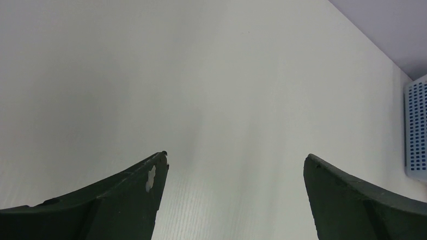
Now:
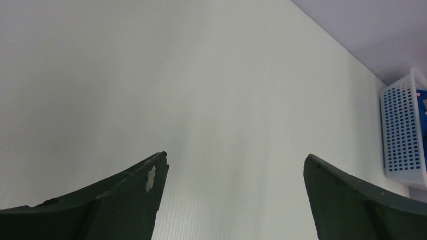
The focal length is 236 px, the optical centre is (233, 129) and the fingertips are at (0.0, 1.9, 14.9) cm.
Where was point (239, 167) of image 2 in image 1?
[252, 164]
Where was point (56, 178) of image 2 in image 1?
[72, 171]
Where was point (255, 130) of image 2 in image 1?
[269, 126]
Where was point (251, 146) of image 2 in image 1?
[265, 142]
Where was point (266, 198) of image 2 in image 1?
[278, 195]
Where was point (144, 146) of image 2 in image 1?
[157, 141]
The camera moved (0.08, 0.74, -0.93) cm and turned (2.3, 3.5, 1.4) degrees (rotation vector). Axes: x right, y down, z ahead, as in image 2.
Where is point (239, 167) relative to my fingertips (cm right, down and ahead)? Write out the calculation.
Match in image 1: (252, 164)
Lens distortion: small
Corrected for the turn = (252, 164) rotated by (-2.3, -3.5, -1.4) degrees = (239, 173)
Shift in y = 173 − 167 = 6 px, too small to triangulate
Depth by eye ≈ 36.5 cm
Right of the camera = (x − centre x) × depth / focal length = (239 − 233) × 36.5 / 236 = 0.9 cm
Down from the camera = (y − centre y) × depth / focal length = (167 − 129) × 36.5 / 236 = 5.9 cm
Offset = (right, down, depth) − fingertips = (0.9, 5.9, 36.5) − (0.0, 1.9, 14.9) = (0.9, 4.0, 21.6) cm
If I closed now, would that point be between the fingertips? no
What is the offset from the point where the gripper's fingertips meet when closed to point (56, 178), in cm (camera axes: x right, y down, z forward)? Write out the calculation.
Match in image 1: (72, 171)
Lens distortion: small
Corrected for the turn = (72, 171) rotated by (-2.3, -3.5, -1.4) degrees = (50, 187)
Shift in y = 187 − 178 = 9 px, too small to triangulate
Depth by eye ≈ 23.1 cm
Right of the camera ≈ -17.6 cm
Down from the camera ≈ 4.9 cm
Offset = (right, down, depth) − fingertips = (-17.6, 4.9, 23.1) − (0.0, 1.9, 14.9) = (-17.6, 3.0, 8.2) cm
If I closed now, would that point be between the fingertips? no
